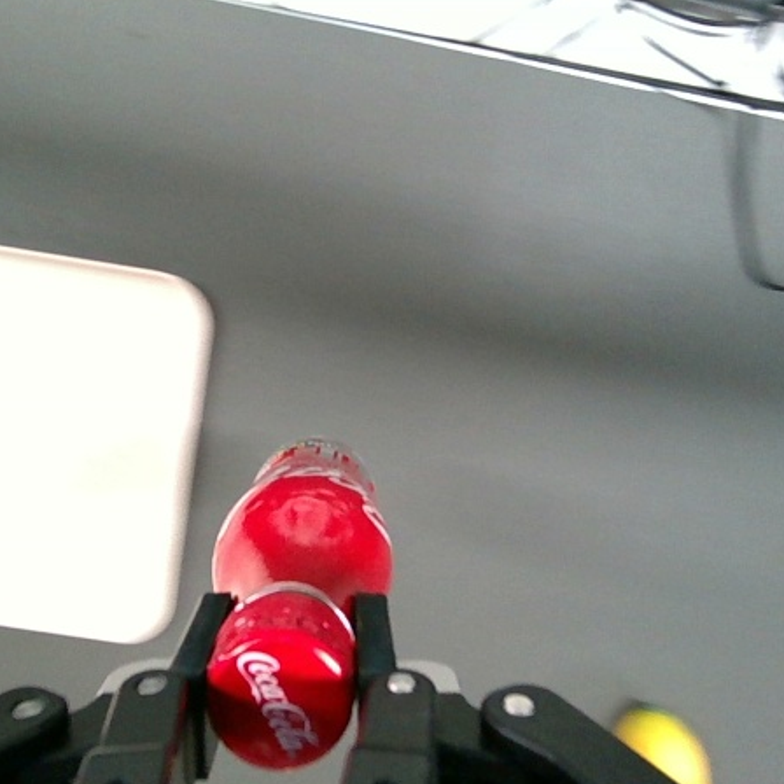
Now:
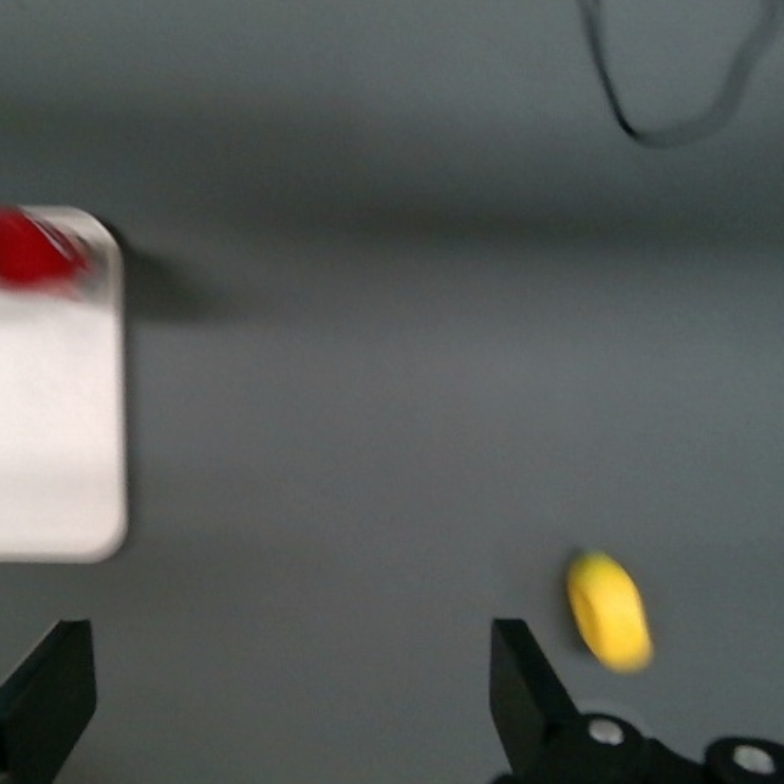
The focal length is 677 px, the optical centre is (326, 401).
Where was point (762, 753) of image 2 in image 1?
on the gripper
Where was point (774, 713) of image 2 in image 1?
out of view
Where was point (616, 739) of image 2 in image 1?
on the gripper
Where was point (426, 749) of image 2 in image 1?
out of view
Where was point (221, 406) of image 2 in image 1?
hidden
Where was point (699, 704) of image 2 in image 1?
out of view
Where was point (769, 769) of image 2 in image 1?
on the gripper
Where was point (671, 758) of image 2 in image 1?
on the gripper
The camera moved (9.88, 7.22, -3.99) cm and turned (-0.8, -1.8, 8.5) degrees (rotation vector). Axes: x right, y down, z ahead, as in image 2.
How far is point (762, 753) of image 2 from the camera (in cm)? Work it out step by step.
In image 1: it moves with the camera, so can't triangulate
Depth: about 8.7 cm
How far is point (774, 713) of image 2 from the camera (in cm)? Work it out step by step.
In image 1: out of view, so can't triangulate
Depth: about 56.1 cm
